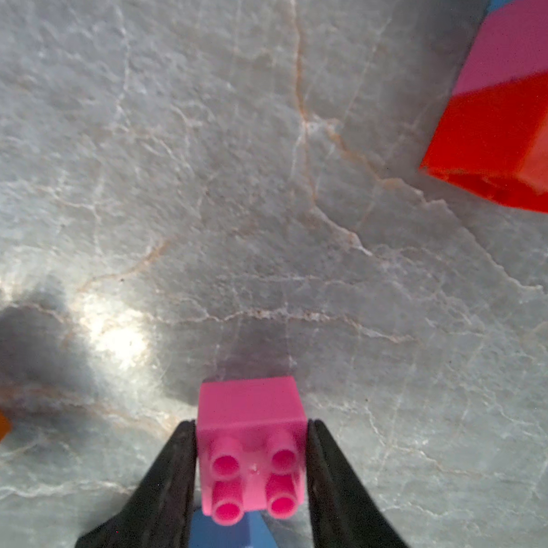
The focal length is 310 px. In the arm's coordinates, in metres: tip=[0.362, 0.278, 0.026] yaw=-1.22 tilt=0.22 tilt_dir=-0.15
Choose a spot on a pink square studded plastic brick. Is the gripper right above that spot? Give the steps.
Pink square studded plastic brick: pixel (251, 450)
Where the gripper would land: (250, 441)
Error right in the image ≈ -0.001 m
Error up in the image ≈ 0.001 m
Image right, in the arm's axes = (cos(yaw), sin(yaw)) = (cos(-1.22), sin(-1.22)) = (0.344, -0.939)
Image up, in the arm's axes = (-sin(yaw), cos(yaw)) = (0.939, 0.344)
Move = error right × image right + error up × image up = -0.001 × (0.344, -0.939) + 0.001 × (0.939, 0.344) = (0.001, 0.001) m
Target = tip + move = (0.362, 0.278) + (0.001, 0.001) = (0.363, 0.279) m
Length of the move = √(0.001² + 0.001²) = 0.001 m
Lined up (within 0.02 m)? 0.001 < 0.02, so yes
